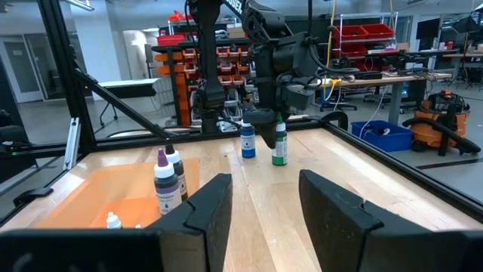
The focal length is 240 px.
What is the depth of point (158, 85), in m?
2.646
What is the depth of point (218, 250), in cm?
7.5
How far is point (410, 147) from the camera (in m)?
2.480
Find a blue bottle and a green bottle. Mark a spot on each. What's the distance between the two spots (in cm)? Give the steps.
Blue bottle: pixel (247, 136), depth ≈ 57.7 cm
Green bottle: pixel (279, 152), depth ≈ 54.0 cm
Offset in the image plane ≈ 8.0 cm
Depth offset = 57.7 − 54.0 = 3.7 cm
Total distance = √(offset in the image plane² + depth offset²) = √(8.0² + 3.7²) = 8.8 cm
